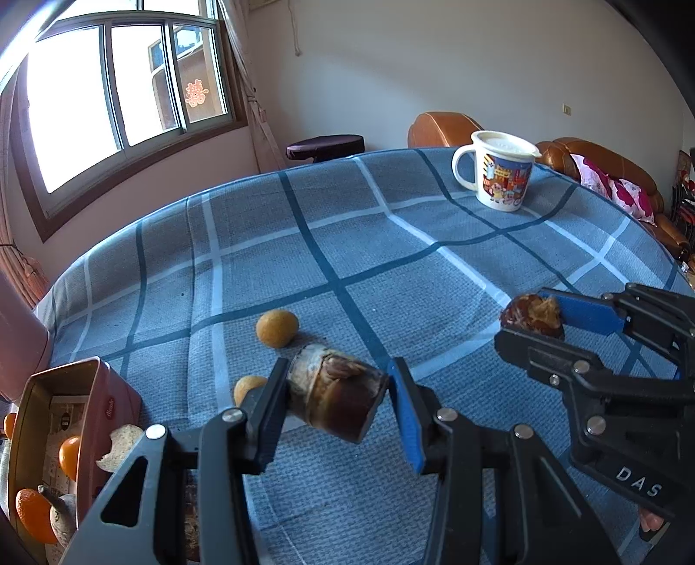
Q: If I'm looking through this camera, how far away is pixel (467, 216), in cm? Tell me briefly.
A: From the lens, pixel (467, 216) is about 29.7 centimeters away.
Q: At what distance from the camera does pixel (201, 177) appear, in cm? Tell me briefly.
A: Pixel (201, 177) has a depth from the camera of 140.8 centimeters.
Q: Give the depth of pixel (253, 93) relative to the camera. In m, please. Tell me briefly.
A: The camera sees pixel (253, 93) at a depth of 1.654 meters.
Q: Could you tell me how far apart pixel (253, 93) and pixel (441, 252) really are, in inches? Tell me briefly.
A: The 3D distance between pixel (253, 93) and pixel (441, 252) comes to 92.2 inches.
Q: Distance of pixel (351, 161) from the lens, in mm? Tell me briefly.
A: In this image, the depth of pixel (351, 161) is roughly 326 millimeters.
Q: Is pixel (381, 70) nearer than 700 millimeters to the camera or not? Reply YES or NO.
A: NO
